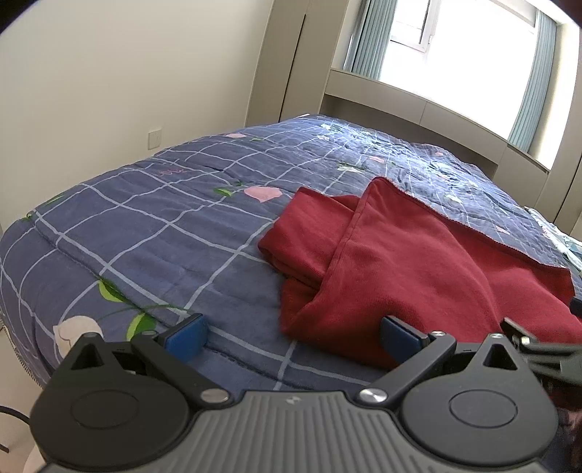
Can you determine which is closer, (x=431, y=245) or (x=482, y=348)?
(x=482, y=348)

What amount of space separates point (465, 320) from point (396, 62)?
253.2cm

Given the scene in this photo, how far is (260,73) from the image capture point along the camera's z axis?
5.652 feet

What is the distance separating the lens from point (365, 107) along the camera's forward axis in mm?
1807

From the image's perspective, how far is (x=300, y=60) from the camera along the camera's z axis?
1598mm

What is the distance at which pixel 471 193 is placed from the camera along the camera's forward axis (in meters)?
0.661

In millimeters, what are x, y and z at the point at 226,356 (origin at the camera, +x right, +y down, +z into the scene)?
(-37, 58, 139)

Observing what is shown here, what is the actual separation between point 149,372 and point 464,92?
2718mm

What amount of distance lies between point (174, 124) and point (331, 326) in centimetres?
148.4

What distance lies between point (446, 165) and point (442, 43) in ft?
5.801

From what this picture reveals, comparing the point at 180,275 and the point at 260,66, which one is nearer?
the point at 180,275

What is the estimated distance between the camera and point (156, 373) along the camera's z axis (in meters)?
0.071

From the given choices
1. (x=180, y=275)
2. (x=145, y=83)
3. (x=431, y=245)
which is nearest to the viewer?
(x=180, y=275)

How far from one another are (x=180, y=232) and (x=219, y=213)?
0.163ft

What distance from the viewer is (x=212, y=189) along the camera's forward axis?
299 mm

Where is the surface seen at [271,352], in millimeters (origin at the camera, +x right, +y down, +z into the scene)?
(-13, 58, 147)

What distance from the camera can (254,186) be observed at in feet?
1.068

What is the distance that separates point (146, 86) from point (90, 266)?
1231 mm

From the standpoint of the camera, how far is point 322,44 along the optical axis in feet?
4.894

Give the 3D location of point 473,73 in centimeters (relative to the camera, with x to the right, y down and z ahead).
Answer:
(160.5, -160.3, 162.1)

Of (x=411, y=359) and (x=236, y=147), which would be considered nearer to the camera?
(x=411, y=359)

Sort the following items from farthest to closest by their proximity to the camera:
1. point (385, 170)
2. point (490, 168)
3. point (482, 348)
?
point (490, 168), point (385, 170), point (482, 348)

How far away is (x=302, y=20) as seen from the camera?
1423 millimetres
